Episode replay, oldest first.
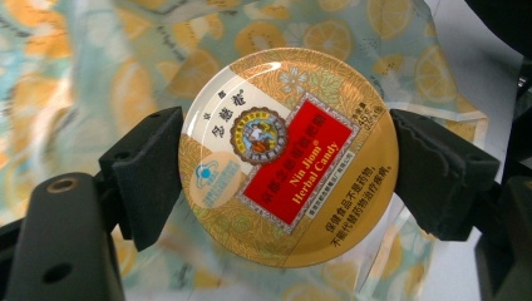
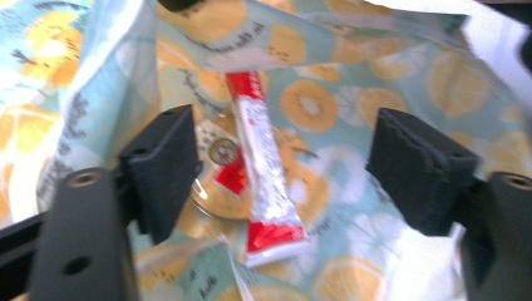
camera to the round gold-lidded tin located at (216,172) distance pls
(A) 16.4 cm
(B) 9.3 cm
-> (A) 16.4 cm
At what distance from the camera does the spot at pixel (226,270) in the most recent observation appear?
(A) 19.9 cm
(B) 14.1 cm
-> (B) 14.1 cm
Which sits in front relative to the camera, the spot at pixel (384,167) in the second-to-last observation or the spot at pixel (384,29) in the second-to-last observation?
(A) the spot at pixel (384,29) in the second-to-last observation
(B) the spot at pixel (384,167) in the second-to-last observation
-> (B) the spot at pixel (384,167) in the second-to-last observation
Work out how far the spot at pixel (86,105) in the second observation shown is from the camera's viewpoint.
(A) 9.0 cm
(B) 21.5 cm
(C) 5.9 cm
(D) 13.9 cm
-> (A) 9.0 cm
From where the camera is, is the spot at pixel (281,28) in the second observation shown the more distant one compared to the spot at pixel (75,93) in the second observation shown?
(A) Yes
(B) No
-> (A) Yes
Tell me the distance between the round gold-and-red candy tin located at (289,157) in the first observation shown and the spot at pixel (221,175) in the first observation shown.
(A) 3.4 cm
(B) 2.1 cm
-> (B) 2.1 cm
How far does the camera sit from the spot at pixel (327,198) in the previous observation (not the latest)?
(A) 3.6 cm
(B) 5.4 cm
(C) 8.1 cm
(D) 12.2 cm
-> (C) 8.1 cm
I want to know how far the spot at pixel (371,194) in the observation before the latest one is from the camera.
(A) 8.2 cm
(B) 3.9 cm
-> (A) 8.2 cm
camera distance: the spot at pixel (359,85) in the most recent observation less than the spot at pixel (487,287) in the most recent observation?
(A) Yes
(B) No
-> (B) No
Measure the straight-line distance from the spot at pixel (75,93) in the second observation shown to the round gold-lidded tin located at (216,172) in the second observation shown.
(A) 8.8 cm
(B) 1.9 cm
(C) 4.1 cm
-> (A) 8.8 cm
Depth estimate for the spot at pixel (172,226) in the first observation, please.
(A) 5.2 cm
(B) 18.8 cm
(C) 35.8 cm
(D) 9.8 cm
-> (B) 18.8 cm
